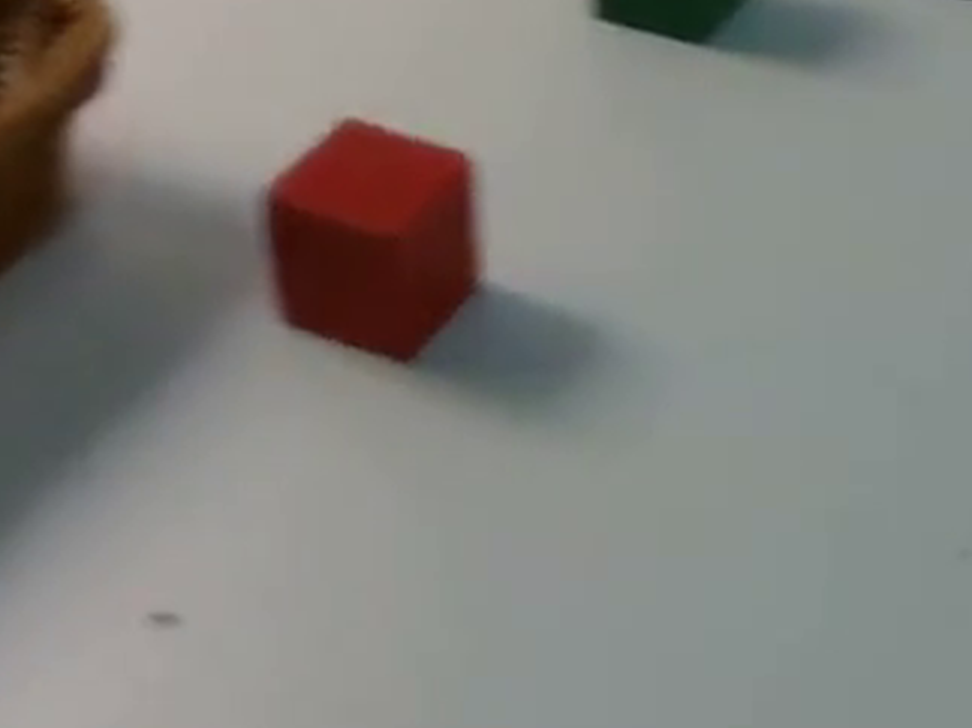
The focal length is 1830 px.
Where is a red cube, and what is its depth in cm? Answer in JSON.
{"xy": [374, 236], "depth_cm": 56.8}
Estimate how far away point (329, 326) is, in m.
0.60
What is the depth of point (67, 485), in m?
0.56
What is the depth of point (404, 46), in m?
0.73
